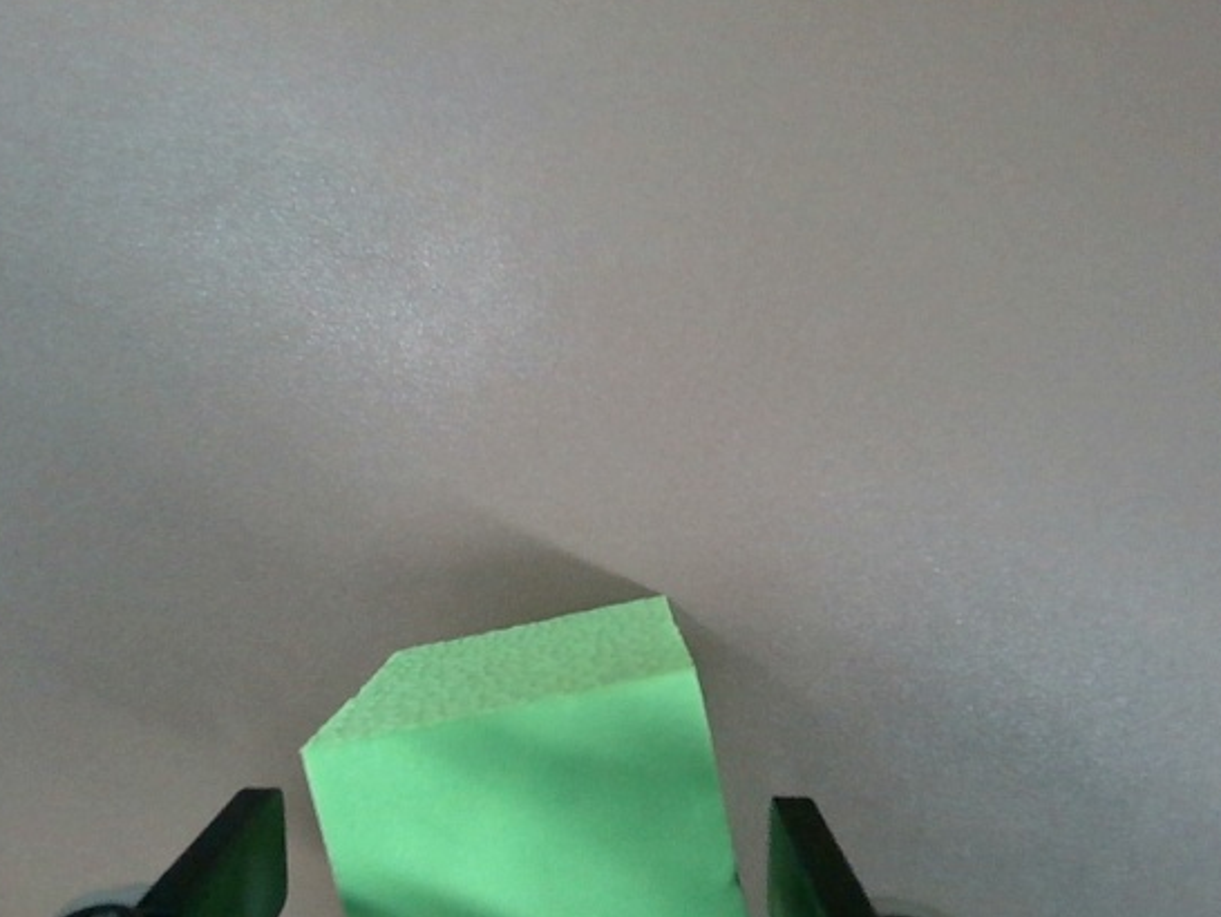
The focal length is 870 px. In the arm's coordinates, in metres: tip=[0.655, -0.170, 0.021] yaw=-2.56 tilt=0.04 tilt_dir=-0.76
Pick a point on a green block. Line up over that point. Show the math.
Green block: at (531, 853)
Going straight down, the gripper lands at: (527, 842)
Gap right in the picture ≈ 0.004 m
Gap up in the picture ≈ 0.014 m
Picture right, in the arm's axes = (cos(yaw), sin(yaw)) = (cos(-2.56), sin(-2.56)) = (-0.836, -0.549)
Picture up, in the arm's axes = (-sin(yaw), cos(yaw)) = (0.549, -0.836)
Move = gap right * picture right + gap up * picture up = 0.004 * (-0.836, -0.549) + 0.014 * (0.549, -0.836) = (0.004, -0.014) m
Target = tip + move = (0.655, -0.170) + (0.004, -0.014) = (0.659, -0.184) m
Length of the move = sqrt(0.004^2 + (-0.014)^2) = 0.015 m
Lined up before moving (within 0.02 m)? 0.015 < 0.02, so yes
